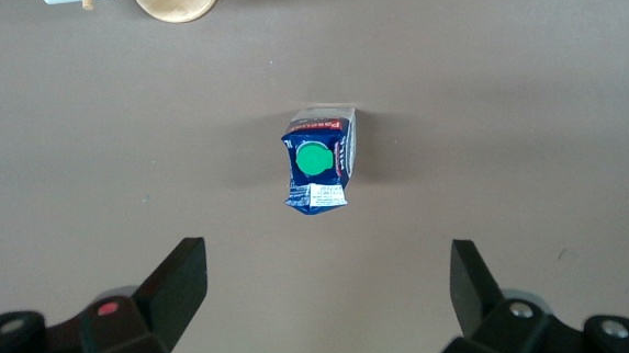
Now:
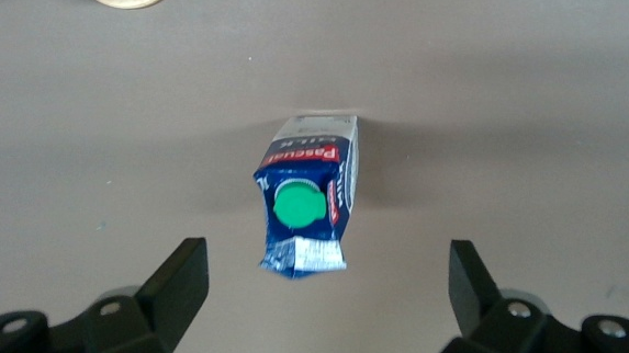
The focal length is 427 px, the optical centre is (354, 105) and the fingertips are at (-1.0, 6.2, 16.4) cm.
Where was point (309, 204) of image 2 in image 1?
[321, 158]
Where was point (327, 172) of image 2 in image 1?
[334, 136]
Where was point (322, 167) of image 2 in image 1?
[330, 133]
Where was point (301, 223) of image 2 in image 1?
[315, 171]
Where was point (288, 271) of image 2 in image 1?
[305, 208]
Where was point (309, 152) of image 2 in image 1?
[320, 124]
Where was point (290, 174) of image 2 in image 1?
[307, 138]
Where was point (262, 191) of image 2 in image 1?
[287, 149]
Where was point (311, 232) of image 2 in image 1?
[322, 179]
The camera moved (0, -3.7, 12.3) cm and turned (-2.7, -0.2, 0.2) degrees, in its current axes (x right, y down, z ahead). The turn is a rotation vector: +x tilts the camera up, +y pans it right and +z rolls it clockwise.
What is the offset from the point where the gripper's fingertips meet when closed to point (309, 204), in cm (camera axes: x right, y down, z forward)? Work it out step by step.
Same point in image 1: (321, 158)
Lens distortion: small
With the camera's turn undone = (321, 158) rotated by (2.7, 0.2, -0.2) degrees = (323, 138)
Shift in y = 138 - 204 = -66 px
Pixels from centre = 138 - 105 = 33 px
Depth = (focal length * move down - pixels from centre * move ahead) / shift = (427 * (-3.7) - 33 * 12.3) / (-66) = (-1579.9 - 405.9) / (-66) = -1985.8 / (-66) = 30.1 cm
Right of the camera = (x - centre x) * depth / focal length = (309 - 354) * 30.1 / 427 = -3.2 cm
Down from the camera = (y - centre y) * depth / focal length = (204 - 105) * 30.1 / 427 = 7.0 cm
From the fingertips = (right, down, depth) - fingertips = (-3.2, 7.0, 30.1) - (-1.0, 6.2, 16.4) = (-2.2, 0.8, 13.7) cm
Between the fingers? no
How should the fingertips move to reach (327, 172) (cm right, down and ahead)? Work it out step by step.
Same point in image 1: (334, 136)
Lens distortion: small
With the camera's turn undone = (334, 136) rotated by (2.7, 0.2, -0.2) degrees = (336, 116)
Shift in y = 116 - 172 = -56 px
Pixels from centre = 116 - 105 = 11 px
Depth = (focal length * move down - pixels from centre * move ahead) / shift = (427 * (-3.7) - 11 * 12.3) / (-56) = (-1579.9 - 135.3) / (-56) = -1715.2 / (-56) = 30.6 cm
Right of the camera = (x - centre x) * depth / focal length = (327 - 354) * 30.6 / 427 = -1.9 cm
Down from the camera = (y - centre y) * depth / focal length = (172 - 105) * 30.6 / 427 = 4.8 cm
From the fingertips = (right, down, depth) - fingertips = (-1.9, 4.8, 30.6) - (-1.0, 6.2, 16.4) = (-0.9, -1.4, 14.2) cm
Between the fingers? no
